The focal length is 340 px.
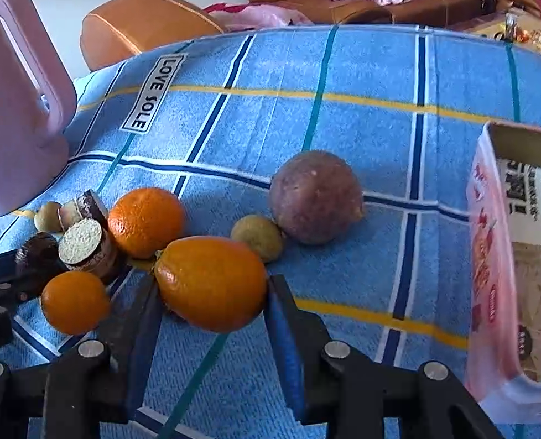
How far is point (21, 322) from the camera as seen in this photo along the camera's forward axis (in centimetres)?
16.8

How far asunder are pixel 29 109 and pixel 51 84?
0.180 feet

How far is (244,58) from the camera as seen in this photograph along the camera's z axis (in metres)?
0.274

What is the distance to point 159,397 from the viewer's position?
0.135 m

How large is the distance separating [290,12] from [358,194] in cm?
141.3

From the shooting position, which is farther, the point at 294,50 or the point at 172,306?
the point at 294,50

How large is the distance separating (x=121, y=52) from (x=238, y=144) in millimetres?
942

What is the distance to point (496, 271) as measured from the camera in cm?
11.5

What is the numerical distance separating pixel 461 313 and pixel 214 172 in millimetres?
178

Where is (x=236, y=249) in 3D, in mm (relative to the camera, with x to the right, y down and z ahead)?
(-11, 10, 113)

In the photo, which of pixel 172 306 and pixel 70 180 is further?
pixel 70 180

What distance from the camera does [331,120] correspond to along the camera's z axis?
23.3 cm

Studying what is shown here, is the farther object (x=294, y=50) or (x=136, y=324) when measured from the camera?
(x=294, y=50)

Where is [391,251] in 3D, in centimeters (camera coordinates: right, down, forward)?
(6.4, 1.7, 17.1)

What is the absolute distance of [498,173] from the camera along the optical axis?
134mm

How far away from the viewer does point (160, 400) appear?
13.4 cm

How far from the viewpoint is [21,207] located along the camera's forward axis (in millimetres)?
265

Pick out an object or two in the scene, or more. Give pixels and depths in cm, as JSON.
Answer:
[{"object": "orange", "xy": [212, 282], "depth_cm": 10.4}]
